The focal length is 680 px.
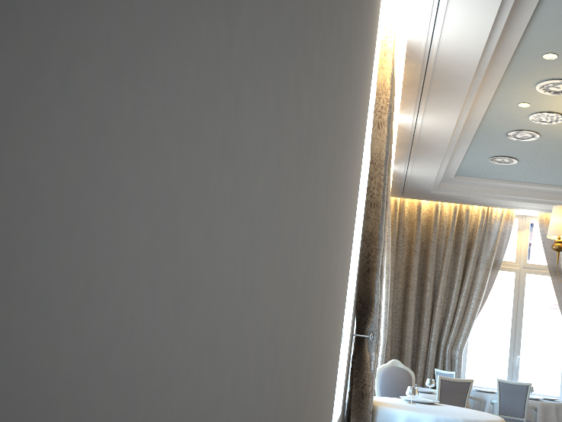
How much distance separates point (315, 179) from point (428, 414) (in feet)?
14.9

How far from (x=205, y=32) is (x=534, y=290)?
1910 cm

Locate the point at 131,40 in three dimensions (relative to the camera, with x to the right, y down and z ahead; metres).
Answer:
(-0.12, -0.14, 0.55)

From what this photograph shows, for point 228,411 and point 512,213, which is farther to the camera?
point 512,213

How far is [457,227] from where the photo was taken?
40.4 feet

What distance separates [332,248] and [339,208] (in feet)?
0.75

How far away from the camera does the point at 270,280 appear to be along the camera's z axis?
1.35 meters

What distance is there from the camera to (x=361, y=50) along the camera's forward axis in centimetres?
330

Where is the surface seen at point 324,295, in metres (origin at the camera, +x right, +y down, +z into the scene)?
(0.17, 0.34, 2.69)

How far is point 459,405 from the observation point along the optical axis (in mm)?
7836

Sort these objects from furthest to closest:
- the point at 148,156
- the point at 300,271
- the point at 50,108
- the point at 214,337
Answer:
the point at 300,271 → the point at 214,337 → the point at 148,156 → the point at 50,108

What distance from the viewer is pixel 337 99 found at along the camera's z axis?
235 cm

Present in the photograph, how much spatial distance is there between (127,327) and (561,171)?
10593 millimetres

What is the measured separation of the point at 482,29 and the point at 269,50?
4.96 metres

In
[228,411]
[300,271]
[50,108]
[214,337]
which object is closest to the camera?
[50,108]

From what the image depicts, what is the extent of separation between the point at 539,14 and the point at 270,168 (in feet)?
17.4

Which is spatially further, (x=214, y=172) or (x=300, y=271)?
(x=300, y=271)

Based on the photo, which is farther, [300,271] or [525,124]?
[525,124]

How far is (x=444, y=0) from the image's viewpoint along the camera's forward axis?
523cm

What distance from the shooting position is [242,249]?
1.06 metres

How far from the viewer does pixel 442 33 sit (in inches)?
227

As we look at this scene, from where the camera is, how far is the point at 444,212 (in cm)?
1243

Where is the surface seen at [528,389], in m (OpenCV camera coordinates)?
(3.45, 2.48, 9.22)
